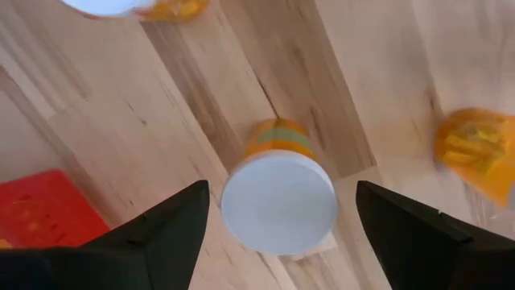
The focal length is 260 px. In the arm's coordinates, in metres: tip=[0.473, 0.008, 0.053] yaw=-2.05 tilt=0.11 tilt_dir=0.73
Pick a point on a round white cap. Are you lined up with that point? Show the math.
Round white cap: at (279, 196)
Spot straight below the gripper: (285, 190)
Offset right in the image ≈ -0.003 m
Offset up in the image ≈ 0.003 m
Image right, in the arm's axes = (cos(yaw), sin(yaw)) = (cos(-2.05), sin(-2.05)) = (-0.461, -0.887)
Image up, in the arm's axes = (-sin(yaw), cos(yaw)) = (0.887, -0.461)
Move = offset right × image right + offset up × image up = -0.003 × (-0.461, -0.887) + 0.003 × (0.887, -0.461) = (0.004, 0.001) m
New position = tip + move = (0.473, 0.008) + (0.004, 0.001) = (0.477, 0.009) m
Length of the move = √(0.004² + 0.001²) = 0.004 m
Lined up (within 0.02 m)? 0.004 < 0.02, so yes
